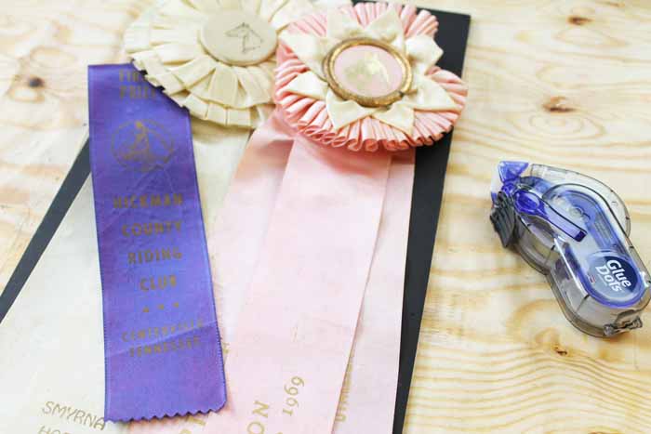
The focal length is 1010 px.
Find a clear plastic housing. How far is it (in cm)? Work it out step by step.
Location: (577, 243)
Edge pixels: (515, 162), (636, 327)
Size in pixels = sqrt((636 - 515)^2 + (327 - 162)^2) = 205 px
Actual size: about 9.6 cm
Distance = focal length * actual size / size in pixels = 1010 * 9.6 / 205 = 47.3 cm
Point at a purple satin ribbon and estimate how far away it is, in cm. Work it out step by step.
Location: (150, 254)
Edge pixels: (127, 64), (172, 415)
Size in pixels = sqrt((172 - 127)^2 + (415 - 64)^2) = 354 px
Actual size: about 16.9 cm
Distance = focal length * actual size / size in pixels = 1010 * 16.9 / 354 = 48.2 cm
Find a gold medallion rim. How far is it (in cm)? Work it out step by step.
Location: (362, 98)
Edge pixels: (324, 62), (411, 84)
Size in pixels = sqrt((411 - 324)^2 + (84 - 62)^2) = 90 px
Actual size: about 4.6 cm
Distance = focal length * actual size / size in pixels = 1010 * 4.6 / 90 = 51.6 cm
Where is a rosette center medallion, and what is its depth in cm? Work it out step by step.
Location: (367, 72)
Edge pixels: (324, 61), (411, 83)
Size in pixels = sqrt((411 - 324)^2 + (83 - 61)^2) = 90 px
Actual size: about 4.6 cm
Distance = focal length * actual size / size in pixels = 1010 * 4.6 / 90 = 51.6 cm
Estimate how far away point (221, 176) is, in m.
0.514
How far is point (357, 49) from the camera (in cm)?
52.5
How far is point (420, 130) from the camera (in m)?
0.509
